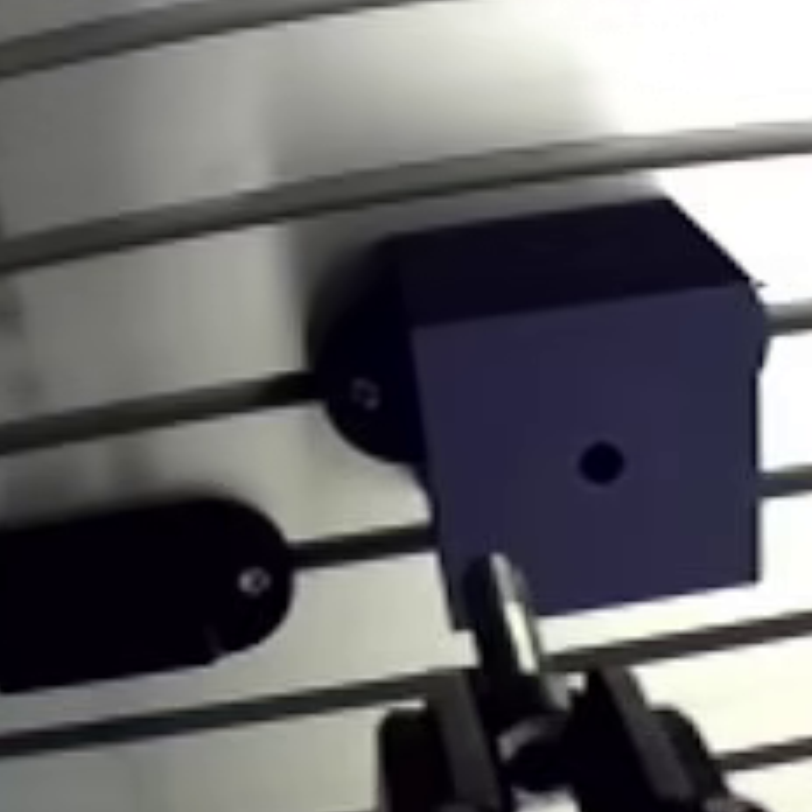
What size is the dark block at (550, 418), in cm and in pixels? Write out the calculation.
Real span: about 9.5 cm
Edge pixels: (521, 220), (579, 611)
Apparent span = sqrt((579 - 521)^2 + (611 - 220)^2) = 395 px
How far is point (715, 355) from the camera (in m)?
0.272
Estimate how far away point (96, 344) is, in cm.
34.4
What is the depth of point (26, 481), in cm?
36.5
